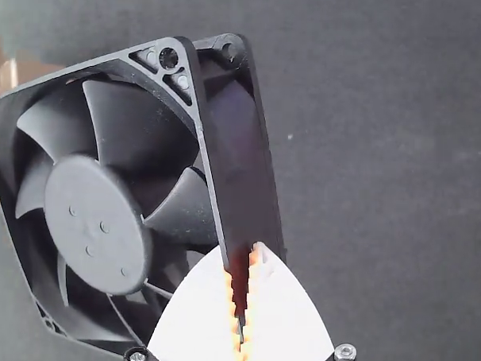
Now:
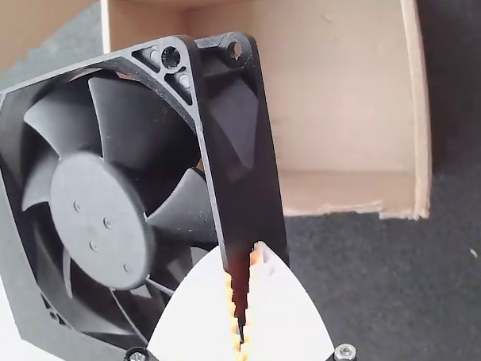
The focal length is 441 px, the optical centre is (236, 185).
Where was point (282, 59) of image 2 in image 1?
hidden
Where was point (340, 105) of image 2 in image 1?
hidden
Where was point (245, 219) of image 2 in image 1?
moved
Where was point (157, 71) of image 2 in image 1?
moved
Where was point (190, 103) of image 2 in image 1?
moved
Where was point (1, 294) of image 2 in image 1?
out of view
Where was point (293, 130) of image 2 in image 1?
hidden
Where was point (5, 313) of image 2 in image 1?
out of view
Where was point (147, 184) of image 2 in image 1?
moved
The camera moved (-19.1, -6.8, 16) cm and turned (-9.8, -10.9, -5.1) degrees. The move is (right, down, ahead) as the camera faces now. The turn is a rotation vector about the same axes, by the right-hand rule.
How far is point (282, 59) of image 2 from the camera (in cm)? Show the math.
In image 1: hidden, so can't triangulate
Depth ~ 28.8 cm
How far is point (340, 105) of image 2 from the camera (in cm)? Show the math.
In image 1: hidden, so can't triangulate
Depth ~ 27.7 cm
